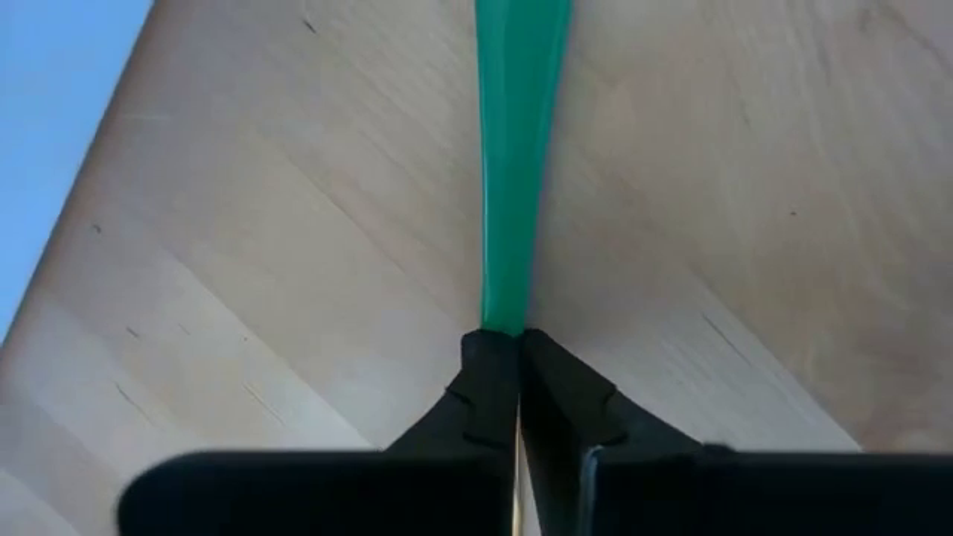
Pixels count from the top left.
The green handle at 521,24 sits 0.067 metres from the gripper's fingertips.
